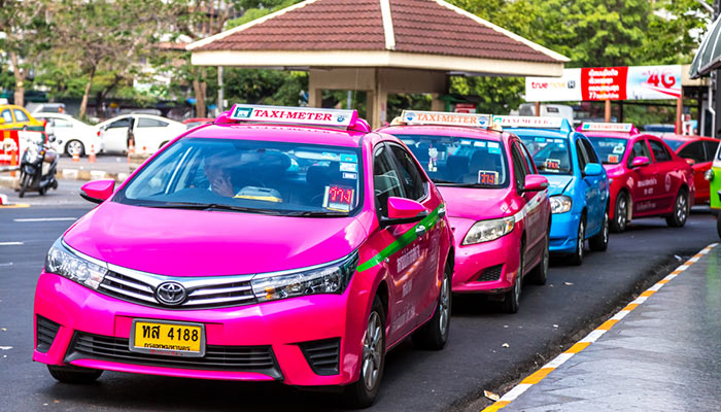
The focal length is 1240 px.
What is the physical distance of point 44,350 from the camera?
6.75 m

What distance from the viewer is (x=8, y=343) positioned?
873 cm

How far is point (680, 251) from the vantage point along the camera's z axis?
18.1 meters

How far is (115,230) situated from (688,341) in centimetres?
516

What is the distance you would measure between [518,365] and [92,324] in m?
3.55

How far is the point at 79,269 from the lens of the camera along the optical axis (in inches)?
259

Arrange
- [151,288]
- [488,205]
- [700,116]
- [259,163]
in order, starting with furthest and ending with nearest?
1. [700,116]
2. [488,205]
3. [259,163]
4. [151,288]

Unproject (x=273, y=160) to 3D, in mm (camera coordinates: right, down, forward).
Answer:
(-545, -287, 7734)

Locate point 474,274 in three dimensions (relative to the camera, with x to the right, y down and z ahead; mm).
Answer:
(990, 596, 10750)

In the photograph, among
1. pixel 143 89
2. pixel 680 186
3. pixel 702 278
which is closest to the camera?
pixel 702 278

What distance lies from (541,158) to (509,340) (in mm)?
6353

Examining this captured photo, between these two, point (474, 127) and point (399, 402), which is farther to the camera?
point (474, 127)

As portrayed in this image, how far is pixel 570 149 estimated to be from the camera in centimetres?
1584

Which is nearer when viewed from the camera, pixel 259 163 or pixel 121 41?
pixel 259 163

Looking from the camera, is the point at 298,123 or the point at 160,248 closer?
the point at 160,248

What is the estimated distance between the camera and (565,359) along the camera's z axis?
9008mm

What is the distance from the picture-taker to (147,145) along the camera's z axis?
42.4 m

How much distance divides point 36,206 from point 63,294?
15591mm

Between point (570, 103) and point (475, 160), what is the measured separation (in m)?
64.7

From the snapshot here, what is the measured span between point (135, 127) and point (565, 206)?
1151 inches

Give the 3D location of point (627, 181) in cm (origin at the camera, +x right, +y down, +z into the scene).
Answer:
(436, -40, 2017)

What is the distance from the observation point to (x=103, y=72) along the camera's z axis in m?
65.6

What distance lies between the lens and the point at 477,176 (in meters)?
11.9
